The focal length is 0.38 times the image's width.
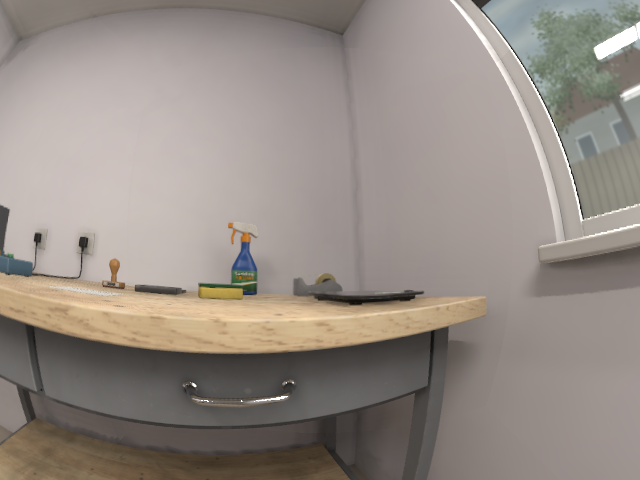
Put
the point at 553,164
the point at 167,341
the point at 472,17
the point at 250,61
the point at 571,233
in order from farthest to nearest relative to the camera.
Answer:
the point at 250,61 > the point at 472,17 > the point at 553,164 > the point at 571,233 > the point at 167,341

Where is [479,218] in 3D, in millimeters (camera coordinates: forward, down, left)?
(501, -51, -381)

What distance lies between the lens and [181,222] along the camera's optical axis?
0.796 m

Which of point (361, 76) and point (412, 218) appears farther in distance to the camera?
point (361, 76)

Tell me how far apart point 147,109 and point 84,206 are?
49.6 cm

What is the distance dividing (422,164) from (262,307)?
629 mm

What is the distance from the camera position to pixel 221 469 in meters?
0.539

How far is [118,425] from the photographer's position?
20.94 inches

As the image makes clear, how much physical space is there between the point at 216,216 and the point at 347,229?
0.536 metres

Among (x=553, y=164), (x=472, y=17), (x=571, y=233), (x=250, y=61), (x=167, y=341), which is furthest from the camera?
(x=250, y=61)

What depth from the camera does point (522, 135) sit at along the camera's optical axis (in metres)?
0.373

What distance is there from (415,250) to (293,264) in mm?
452

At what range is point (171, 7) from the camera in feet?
2.859

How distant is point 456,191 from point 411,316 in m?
0.426

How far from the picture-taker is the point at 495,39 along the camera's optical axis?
16.97 inches

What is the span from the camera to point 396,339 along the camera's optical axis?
1.155 feet

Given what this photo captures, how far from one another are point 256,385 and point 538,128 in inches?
30.43

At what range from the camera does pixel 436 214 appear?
2.098 ft

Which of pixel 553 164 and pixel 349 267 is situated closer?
pixel 553 164

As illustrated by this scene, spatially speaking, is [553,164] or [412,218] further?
[412,218]

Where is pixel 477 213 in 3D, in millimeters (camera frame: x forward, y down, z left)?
(507, -64, -380)

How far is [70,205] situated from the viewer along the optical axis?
0.613 metres

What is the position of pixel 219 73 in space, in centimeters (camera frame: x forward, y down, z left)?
(94.0, -81.5, 49.2)
